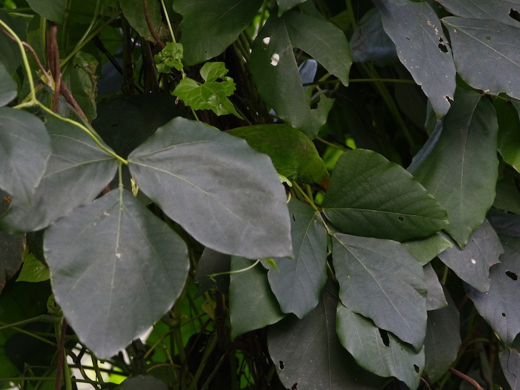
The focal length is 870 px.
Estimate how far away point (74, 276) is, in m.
0.710
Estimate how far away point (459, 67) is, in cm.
100.9
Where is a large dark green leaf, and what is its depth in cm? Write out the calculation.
Pixel: (114, 269)
Opposite edges: (114, 190), (114, 353)
Size in pixels = 353 - 190 = 163 px
Physical size ≈ 13.5 cm
Depth = focal length × physical size / size in pixels = 870 × 13.5 / 163 = 72.1 cm
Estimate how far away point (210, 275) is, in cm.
92.1
